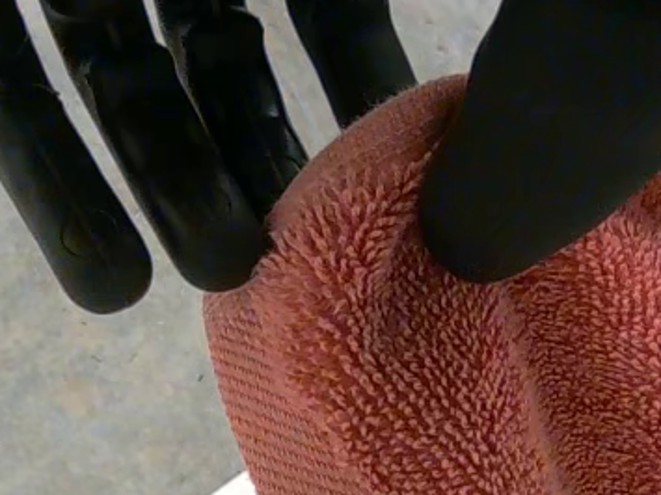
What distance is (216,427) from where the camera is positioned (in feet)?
2.229

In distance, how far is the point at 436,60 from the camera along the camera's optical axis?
0.741 meters

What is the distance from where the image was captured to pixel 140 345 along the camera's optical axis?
0.655 m

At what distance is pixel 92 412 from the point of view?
643 millimetres

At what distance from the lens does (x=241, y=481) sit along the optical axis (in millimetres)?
672

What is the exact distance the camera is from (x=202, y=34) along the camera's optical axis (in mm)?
137

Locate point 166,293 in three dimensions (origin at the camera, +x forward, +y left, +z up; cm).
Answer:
(66.1, 15.0, -4.2)

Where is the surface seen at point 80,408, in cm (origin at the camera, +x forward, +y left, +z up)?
(64.0, 22.4, -14.5)

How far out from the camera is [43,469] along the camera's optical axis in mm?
631

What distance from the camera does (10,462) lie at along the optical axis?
0.622 m

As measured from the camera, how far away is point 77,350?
2.090ft

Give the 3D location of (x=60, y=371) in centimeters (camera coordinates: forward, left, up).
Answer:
(63.3, 24.0, -11.0)
